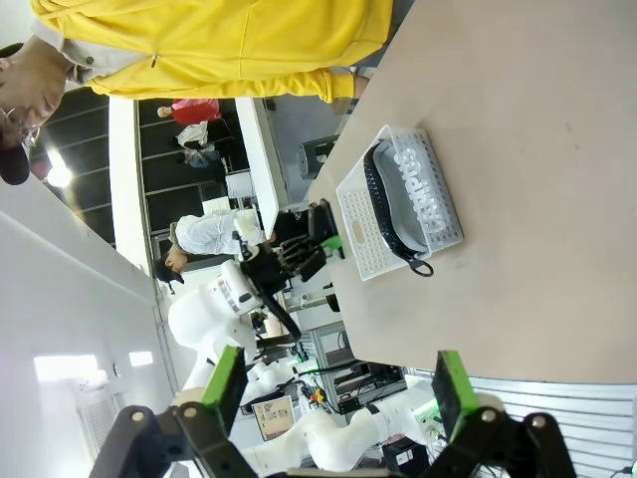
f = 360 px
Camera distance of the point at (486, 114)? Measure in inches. 16.3 inches.
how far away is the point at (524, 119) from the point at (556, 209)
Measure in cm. 11.1 centimeters.
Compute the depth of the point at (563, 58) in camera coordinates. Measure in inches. 10.8 inches.
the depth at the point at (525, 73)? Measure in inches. 13.1 inches.
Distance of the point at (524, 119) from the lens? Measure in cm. 35.4 centimeters.
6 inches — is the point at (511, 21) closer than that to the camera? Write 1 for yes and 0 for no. 0
